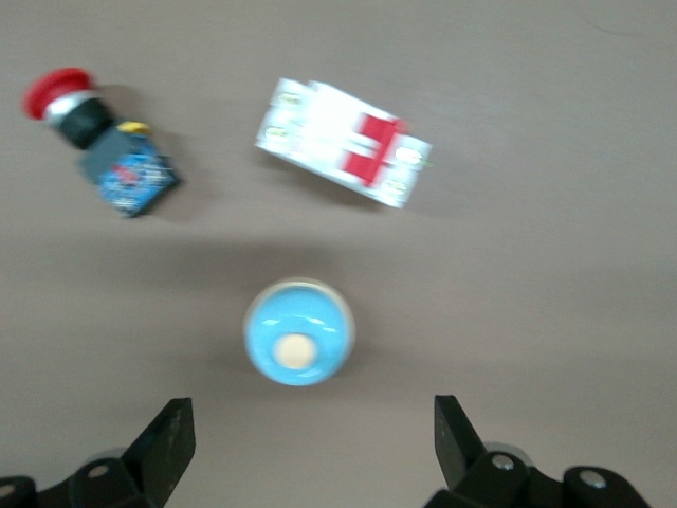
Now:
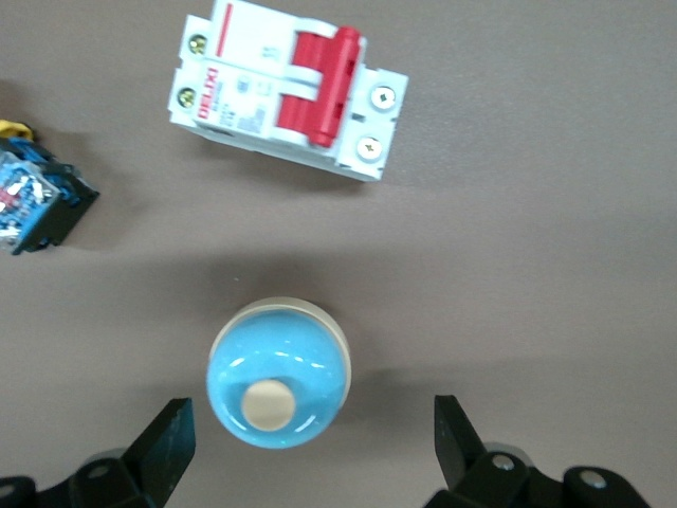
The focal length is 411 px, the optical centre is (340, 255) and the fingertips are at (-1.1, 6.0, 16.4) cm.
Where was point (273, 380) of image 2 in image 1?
[299, 334]
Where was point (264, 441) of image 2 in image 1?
[284, 377]
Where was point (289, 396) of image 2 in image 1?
[309, 346]
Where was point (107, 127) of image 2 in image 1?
[199, 133]
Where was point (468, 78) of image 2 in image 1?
[469, 142]
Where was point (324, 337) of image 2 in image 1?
[337, 311]
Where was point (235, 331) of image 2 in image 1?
[270, 299]
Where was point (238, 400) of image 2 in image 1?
[270, 345]
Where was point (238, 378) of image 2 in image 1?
[271, 331]
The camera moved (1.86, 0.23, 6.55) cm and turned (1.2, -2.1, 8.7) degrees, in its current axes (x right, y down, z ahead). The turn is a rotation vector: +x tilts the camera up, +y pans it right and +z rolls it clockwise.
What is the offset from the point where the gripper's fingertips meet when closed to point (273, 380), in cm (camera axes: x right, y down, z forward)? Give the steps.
Match in image 1: (299, 334)
Lens distortion: small
Corrected for the turn = (299, 334) rotated by (-1.2, 2.1, -8.7) degrees = (327, 347)
Parallax in x = 327 - 273 = 54 px
Pixels from centre = 327 - 340 = -13 px
Depth = (focal length · move right - pixels from centre · move ahead) / parallax = (411 · 1.86 - (-13) · 6.55) / 54 = (764.46 - (-85.15)) / 54 = 849.61 / 54 = 15.7 cm
Right of the camera = (x - centre x) · depth / focal length = (273 - 340) · 15.7 / 411 = -2.6 cm
Down from the camera = (y - centre y) · depth / focal length = (380 - 255) · 15.7 / 411 = 4.8 cm
Offset = (right, down, depth) - fingertips = (-2.6, 4.8, 15.7) - (-1.1, 6.0, 16.4) = (-1.5, -1.2, -0.7) cm
Between the fingers? maybe
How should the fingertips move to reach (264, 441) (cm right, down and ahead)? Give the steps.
Match in image 1: (284, 377)
Lens distortion: small
Corrected for the turn = (284, 377) rotated by (-1.2, 2.1, -8.7) degrees = (319, 392)
Parallax in x = 319 - 264 = 55 px
Pixels from centre = 319 - 340 = -21 px
Depth = (focal length · move right - pixels from centre · move ahead) / parallax = (411 · 1.86 - (-21) · 6.55) / 55 = (764.46 - (-137.55)) / 55 = 902.01 / 55 = 16.4 cm
Right of the camera = (x - centre x) · depth / focal length = (264 - 340) · 16.4 / 411 = -3.0 cm
Down from the camera = (y - centre y) · depth / focal length = (441 - 255) · 16.4 / 411 = 7.4 cm
Offset = (right, down, depth) - fingertips = (-3.0, 7.4, 16.4) - (-1.1, 6.0, 16.4) = (-1.9, 1.4, 0.0) cm
Between the fingers? maybe
